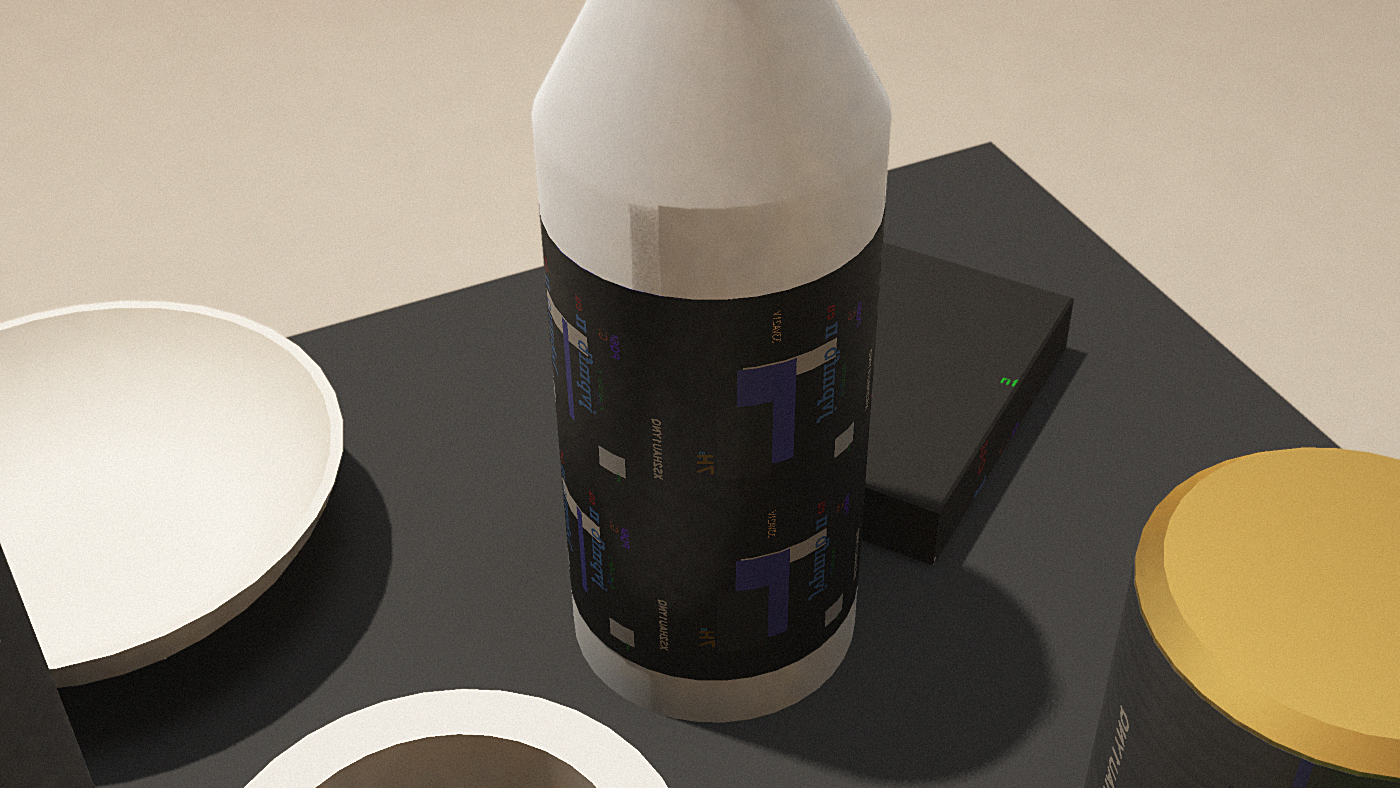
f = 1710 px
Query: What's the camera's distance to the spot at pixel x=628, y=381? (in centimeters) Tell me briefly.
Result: Close to 33.8 cm.
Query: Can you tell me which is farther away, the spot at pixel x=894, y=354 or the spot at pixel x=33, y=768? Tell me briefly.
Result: Probably the spot at pixel x=894, y=354.
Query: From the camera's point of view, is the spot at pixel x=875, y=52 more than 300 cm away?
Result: Nope
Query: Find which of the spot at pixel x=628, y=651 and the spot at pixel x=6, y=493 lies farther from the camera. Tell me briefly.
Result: the spot at pixel x=6, y=493
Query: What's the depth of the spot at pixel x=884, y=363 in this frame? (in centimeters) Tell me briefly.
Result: 46.8 cm or so.
